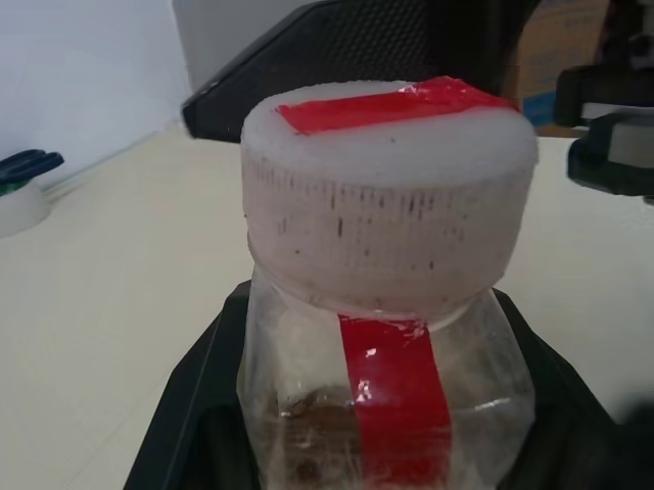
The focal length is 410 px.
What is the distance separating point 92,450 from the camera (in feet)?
0.775

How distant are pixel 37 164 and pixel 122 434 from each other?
0.439 meters

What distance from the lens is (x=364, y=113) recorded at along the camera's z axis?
6.2 cm

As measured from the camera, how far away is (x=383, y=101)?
0.210ft

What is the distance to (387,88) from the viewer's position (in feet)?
0.220

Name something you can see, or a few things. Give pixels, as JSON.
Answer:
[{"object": "cap", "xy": [389, 194]}]

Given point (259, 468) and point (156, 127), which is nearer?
point (259, 468)

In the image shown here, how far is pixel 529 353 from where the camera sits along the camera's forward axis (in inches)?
2.66

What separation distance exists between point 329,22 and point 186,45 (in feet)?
2.750

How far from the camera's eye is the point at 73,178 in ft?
2.063

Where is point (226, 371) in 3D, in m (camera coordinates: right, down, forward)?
(-0.016, 0.020, 0.064)

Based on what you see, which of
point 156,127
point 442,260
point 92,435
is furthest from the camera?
point 156,127

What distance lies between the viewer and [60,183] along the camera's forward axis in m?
0.619

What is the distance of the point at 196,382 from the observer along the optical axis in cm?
6.4

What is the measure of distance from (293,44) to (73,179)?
0.680 m

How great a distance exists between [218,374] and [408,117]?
0.164ft

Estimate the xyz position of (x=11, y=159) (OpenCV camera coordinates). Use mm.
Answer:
(-431, -118, 539)
